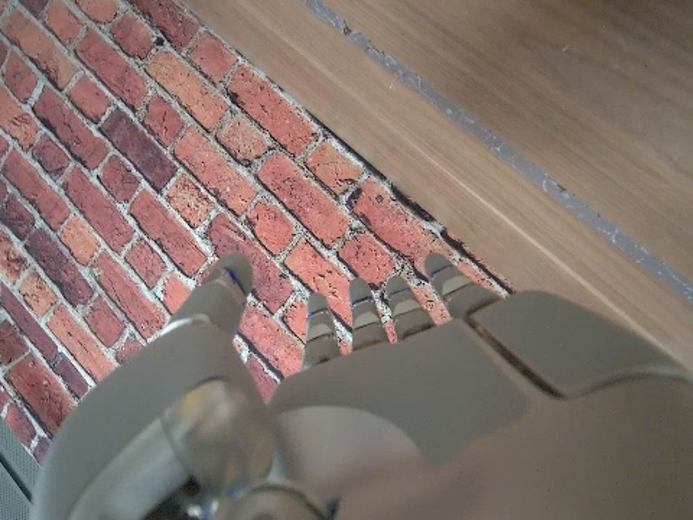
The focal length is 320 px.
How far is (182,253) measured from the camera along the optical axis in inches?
21.56

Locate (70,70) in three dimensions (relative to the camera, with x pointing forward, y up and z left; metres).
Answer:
(0.587, 0.339, 0.538)

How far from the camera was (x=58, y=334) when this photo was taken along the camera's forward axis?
572mm

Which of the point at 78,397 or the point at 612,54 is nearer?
the point at 612,54

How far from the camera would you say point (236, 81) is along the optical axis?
0.554m

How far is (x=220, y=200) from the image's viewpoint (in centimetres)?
54.4

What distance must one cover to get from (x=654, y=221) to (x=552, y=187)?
60mm

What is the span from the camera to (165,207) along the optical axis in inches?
21.84

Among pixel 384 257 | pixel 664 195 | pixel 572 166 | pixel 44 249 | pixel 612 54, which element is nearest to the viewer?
pixel 612 54

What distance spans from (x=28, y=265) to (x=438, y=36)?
0.794 metres

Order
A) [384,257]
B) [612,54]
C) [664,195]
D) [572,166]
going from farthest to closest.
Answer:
[384,257]
[572,166]
[664,195]
[612,54]

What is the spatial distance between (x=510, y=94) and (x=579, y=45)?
2.05 inches

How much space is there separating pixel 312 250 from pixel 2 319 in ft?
2.148

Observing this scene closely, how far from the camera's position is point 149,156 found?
1.843ft

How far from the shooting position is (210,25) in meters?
0.546

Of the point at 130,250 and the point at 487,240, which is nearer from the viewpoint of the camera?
the point at 487,240

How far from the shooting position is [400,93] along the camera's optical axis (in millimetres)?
293

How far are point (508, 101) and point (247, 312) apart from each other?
17.81 inches

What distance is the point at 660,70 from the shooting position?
14.2cm

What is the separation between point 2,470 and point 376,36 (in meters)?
1.663

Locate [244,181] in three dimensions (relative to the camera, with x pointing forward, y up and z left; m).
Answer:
(0.542, 0.124, 0.177)

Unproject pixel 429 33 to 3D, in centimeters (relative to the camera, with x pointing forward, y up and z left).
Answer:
(21.2, 13.0, -5.1)
